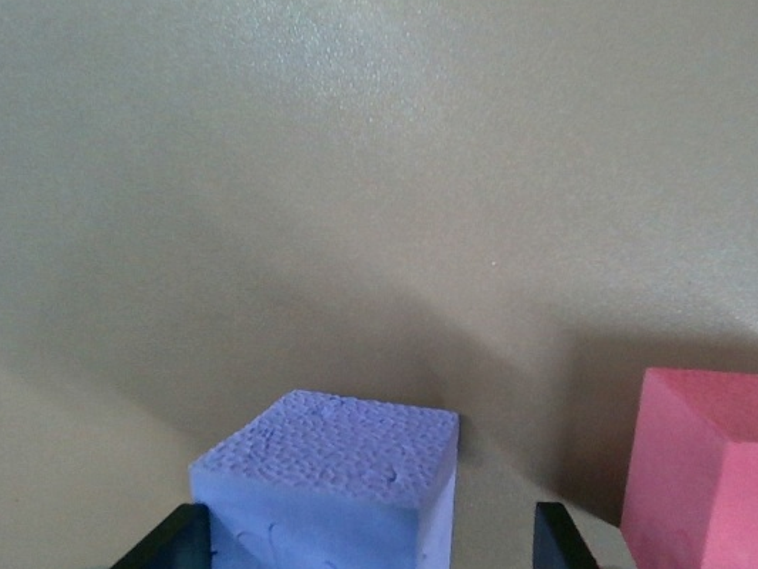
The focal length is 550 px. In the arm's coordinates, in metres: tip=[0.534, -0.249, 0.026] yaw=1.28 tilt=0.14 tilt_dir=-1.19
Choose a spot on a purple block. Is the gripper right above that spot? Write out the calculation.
Purple block: at (329, 495)
Going straight down, the gripper lands at: (373, 528)
Error right in the picture ≈ -0.005 m
Error up in the picture ≈ 0.027 m
Picture right, in the arm's axes = (cos(yaw), sin(yaw)) = (cos(1.28), sin(1.28)) = (0.287, 0.958)
Picture up, in the arm's axes = (-sin(yaw), cos(yaw)) = (-0.958, 0.287)
Move = error right × picture right + error up × picture up = -0.005 × (0.287, 0.958) + 0.027 × (-0.958, 0.287) = (-0.027, 0.003) m
Goal = tip + move = (0.534, -0.249) + (-0.027, 0.003) = (0.507, -0.246) m
Length of the move = √((-0.027)² + 0.003²) = 0.027 m
Lined up (within 0.02 m)? 0.027 ≥ 0.02, so no
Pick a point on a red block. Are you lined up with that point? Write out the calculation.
Red block: at (740, 514)
Going straight down, the gripper lands at: (373, 528)
Error right in the picture ≈ 0.089 m
Error up in the picture ≈ 0.024 m
Picture right, in the arm's axes = (cos(yaw), sin(yaw)) = (cos(1.28), sin(1.28)) = (0.287, 0.958)
Picture up, in the arm's axes = (-sin(yaw), cos(yaw)) = (-0.958, 0.287)
Move = error right × picture right + error up × picture up = 0.089 × (0.287, 0.958) + 0.024 × (-0.958, 0.287) = (0.003, 0.092) m
Goal = tip + move = (0.534, -0.249) + (0.003, 0.092) = (0.537, -0.157) m
Length of the move = √(0.003² + 0.092²) = 0.092 m
Lined up (within 0.02 m)? 0.092 ≥ 0.02, so no
